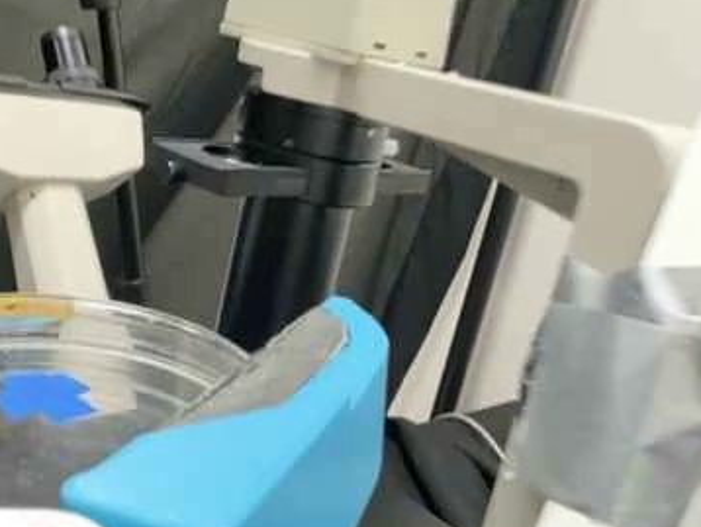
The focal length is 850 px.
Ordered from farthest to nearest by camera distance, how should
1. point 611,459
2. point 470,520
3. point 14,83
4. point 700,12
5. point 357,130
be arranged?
point 700,12 > point 470,520 > point 14,83 > point 357,130 > point 611,459

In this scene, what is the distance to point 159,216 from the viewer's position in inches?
38.11

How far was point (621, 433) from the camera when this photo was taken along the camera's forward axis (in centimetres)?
21.2

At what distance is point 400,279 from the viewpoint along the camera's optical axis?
1.25 metres

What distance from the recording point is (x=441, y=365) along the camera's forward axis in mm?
1243

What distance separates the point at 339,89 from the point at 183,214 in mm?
722

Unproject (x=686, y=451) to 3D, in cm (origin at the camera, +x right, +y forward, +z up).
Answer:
(8.4, 22.1, -4.7)

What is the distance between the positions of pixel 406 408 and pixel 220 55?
59.8cm

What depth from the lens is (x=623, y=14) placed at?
1085mm

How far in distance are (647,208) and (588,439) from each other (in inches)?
2.41

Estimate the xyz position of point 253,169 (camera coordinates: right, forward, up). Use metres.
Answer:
(-0.034, 0.292, 0.033)

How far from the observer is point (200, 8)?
92.6 centimetres

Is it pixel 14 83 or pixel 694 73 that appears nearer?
pixel 14 83

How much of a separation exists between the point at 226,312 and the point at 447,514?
0.54 m

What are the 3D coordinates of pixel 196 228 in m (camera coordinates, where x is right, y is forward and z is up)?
(-0.185, 1.014, 0.042)

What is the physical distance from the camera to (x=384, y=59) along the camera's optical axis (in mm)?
295

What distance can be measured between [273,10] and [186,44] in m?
0.66

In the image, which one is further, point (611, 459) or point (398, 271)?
point (398, 271)

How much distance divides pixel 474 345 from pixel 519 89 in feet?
1.19

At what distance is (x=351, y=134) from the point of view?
1.021ft

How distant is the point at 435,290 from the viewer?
1215 mm

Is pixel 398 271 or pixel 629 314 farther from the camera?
pixel 398 271

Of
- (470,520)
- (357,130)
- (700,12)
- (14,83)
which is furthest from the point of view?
(700,12)
